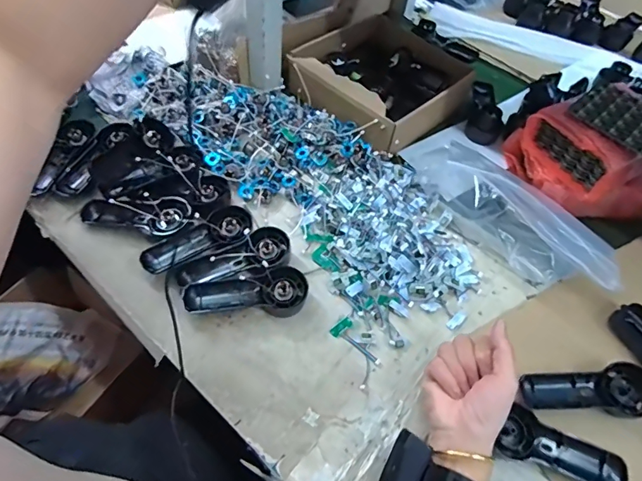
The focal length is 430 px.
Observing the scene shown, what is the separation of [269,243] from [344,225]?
0.369 ft

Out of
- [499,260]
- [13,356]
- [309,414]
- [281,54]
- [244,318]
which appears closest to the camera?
[309,414]

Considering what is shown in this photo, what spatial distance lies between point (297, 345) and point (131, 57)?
0.57m

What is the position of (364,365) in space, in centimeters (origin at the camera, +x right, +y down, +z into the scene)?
(5.2, 15.1, 52.0)

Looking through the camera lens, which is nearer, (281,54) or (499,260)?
(499,260)

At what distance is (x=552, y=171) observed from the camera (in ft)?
2.15

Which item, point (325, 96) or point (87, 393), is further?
point (87, 393)

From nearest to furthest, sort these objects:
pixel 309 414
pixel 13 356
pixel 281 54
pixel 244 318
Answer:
1. pixel 309 414
2. pixel 244 318
3. pixel 281 54
4. pixel 13 356

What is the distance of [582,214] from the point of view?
680 millimetres

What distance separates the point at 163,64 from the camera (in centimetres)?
75.8

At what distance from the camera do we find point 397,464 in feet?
1.34

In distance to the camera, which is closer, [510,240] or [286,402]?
[286,402]

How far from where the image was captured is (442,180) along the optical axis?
66.9 centimetres

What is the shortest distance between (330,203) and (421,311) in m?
0.20

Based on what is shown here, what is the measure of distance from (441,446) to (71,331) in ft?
2.64

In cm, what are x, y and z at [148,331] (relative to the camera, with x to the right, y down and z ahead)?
(-21.2, 11.2, 52.8)

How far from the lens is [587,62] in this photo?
933 millimetres

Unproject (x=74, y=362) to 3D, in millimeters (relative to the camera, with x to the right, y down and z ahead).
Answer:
(-523, 259, 913)

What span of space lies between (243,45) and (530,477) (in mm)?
731

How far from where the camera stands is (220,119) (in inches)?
27.58

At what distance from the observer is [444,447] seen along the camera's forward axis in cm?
42.4

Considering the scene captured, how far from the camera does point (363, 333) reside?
537 mm

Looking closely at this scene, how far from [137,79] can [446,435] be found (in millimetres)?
703
